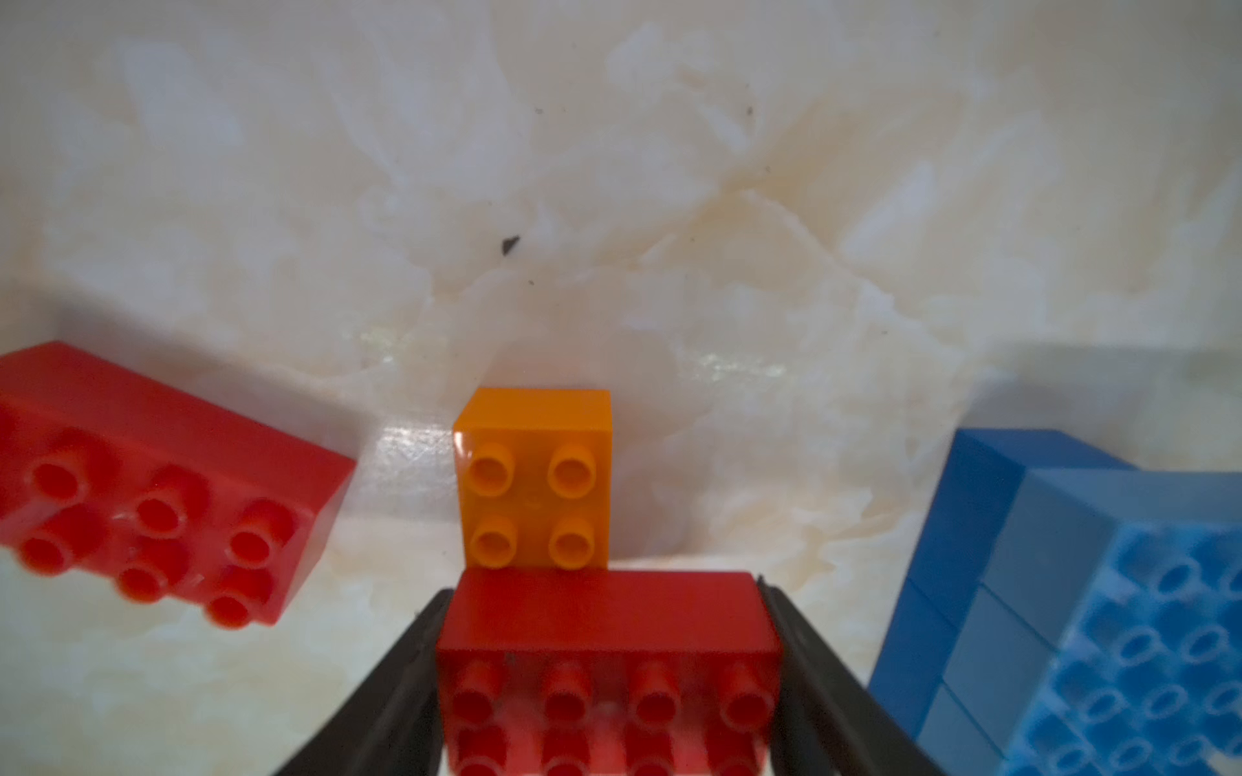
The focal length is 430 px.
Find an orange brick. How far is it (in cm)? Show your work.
Position in the image: (534, 480)
Opposite edges: (457, 477), (610, 479)
Apparent span = √((610 − 457)² + (479 − 477)²) = 153 px
Physical span ≈ 2.9 cm
Depth = focal length × physical span / apparent span = 430 × 2.9 / 153 = 8.2 cm
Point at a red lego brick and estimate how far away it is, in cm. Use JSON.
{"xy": [609, 645], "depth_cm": 7.4}
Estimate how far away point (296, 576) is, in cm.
9.1
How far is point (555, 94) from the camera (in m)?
0.084
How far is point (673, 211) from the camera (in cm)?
9.3
